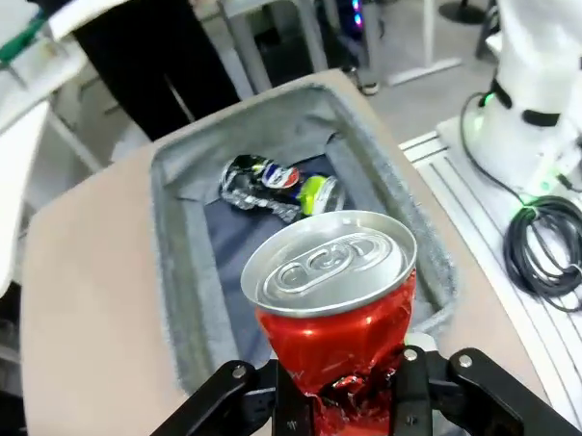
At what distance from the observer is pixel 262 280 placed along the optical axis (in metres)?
0.098

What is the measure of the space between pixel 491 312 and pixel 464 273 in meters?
0.047

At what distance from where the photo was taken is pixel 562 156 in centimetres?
43.2

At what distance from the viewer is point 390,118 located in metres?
1.588

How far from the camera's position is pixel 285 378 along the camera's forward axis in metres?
0.098

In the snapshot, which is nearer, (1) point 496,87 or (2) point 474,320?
(2) point 474,320

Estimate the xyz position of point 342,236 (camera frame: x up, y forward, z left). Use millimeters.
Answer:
(-6, 107, -16)

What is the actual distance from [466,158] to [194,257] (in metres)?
0.448

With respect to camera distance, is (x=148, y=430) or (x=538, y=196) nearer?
(x=148, y=430)

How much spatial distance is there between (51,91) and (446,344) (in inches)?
55.51

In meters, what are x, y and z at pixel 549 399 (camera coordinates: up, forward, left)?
(-0.235, 0.319, -0.337)

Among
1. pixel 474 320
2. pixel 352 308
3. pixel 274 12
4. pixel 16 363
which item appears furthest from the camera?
pixel 274 12

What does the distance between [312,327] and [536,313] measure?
17.90 inches

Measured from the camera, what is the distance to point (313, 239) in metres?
0.109

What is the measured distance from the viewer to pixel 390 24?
2.020 metres

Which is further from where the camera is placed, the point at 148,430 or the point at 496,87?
the point at 496,87

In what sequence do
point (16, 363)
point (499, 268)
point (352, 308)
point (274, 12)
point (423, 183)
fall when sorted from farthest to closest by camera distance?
1. point (274, 12)
2. point (16, 363)
3. point (499, 268)
4. point (423, 183)
5. point (352, 308)

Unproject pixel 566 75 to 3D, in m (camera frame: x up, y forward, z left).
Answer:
(0.171, 0.295, -0.324)

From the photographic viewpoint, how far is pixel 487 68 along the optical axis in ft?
5.375

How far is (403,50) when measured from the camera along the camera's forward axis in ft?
6.022

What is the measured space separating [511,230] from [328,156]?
284mm

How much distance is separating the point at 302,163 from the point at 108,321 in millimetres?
301

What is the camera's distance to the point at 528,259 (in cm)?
40.0
